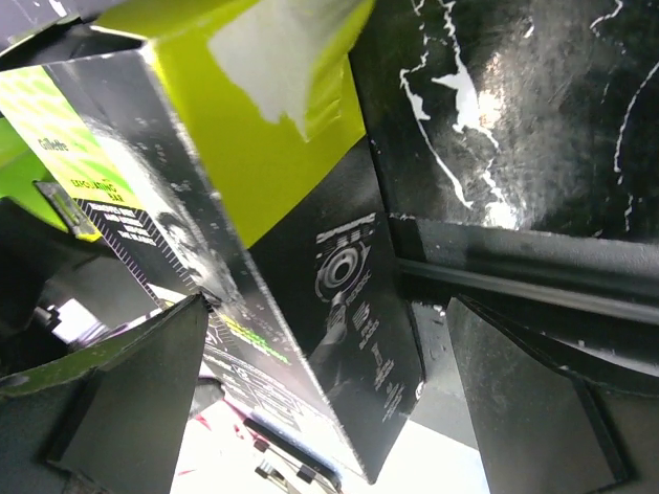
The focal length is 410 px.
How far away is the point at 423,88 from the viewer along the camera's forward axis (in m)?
0.100

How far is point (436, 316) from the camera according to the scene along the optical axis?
0.530ft

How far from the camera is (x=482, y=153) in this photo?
0.338 feet

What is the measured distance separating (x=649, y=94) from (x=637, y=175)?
18 millimetres

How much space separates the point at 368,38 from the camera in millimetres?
99

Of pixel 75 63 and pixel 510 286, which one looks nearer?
pixel 75 63

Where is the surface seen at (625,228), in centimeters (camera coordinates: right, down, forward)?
(7.0, -0.4, 9.5)

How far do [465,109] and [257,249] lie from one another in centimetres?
6.0

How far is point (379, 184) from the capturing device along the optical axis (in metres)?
0.132

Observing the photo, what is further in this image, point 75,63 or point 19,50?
point 19,50

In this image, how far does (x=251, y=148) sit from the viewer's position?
0.089m

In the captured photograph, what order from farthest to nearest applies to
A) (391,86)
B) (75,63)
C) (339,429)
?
(339,429) → (391,86) → (75,63)

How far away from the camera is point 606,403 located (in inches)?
2.45

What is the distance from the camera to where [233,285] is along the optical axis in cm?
11.4

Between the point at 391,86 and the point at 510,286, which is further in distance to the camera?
the point at 510,286

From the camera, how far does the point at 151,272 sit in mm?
153

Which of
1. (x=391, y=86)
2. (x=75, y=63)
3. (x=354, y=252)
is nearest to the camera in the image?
(x=75, y=63)

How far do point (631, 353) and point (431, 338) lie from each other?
7.2 cm

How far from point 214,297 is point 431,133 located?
0.082m

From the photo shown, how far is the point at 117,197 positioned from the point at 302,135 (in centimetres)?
6.1

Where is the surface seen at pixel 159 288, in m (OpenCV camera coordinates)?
(-0.067, 0.016, 0.161)

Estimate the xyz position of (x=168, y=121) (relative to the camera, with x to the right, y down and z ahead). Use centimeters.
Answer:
(-3.1, -2.4, 7.8)
